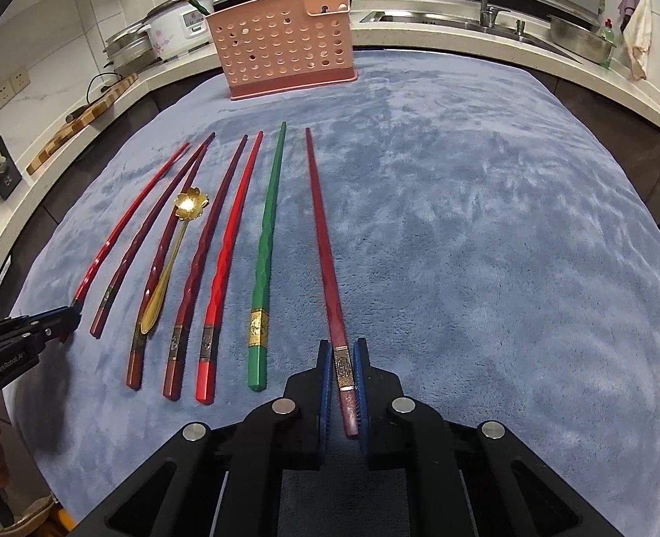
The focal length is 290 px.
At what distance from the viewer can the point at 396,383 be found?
0.285 ft

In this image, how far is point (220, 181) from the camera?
22.2cm

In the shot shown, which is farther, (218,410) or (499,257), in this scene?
(499,257)

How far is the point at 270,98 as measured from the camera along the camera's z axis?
13.15 inches

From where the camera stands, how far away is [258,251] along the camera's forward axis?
171 mm

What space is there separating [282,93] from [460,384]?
1.261ft

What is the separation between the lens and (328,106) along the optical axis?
276 millimetres

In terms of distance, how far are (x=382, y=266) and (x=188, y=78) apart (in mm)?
744

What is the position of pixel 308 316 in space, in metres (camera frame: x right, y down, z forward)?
(-0.011, 0.023, 0.140)

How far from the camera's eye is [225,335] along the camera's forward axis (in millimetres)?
141

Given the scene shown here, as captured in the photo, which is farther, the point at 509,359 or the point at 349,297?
the point at 349,297

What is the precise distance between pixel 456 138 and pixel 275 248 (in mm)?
170

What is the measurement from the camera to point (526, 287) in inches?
4.95

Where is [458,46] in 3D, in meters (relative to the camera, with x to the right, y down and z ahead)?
(0.245, -0.445, 0.407)

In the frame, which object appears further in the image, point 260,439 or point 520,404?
point 520,404

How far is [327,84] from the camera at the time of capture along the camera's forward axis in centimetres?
33.2

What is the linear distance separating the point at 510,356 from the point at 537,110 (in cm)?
31.4

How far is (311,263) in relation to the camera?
0.518ft

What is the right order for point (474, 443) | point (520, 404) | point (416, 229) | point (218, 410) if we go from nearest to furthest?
point (474, 443) < point (520, 404) < point (218, 410) < point (416, 229)

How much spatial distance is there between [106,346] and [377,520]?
0.618 feet

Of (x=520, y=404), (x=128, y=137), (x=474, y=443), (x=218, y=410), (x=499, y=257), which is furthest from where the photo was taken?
(x=128, y=137)

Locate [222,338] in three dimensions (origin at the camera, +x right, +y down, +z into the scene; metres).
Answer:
(-0.056, 0.036, 0.140)

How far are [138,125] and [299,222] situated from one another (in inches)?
29.23
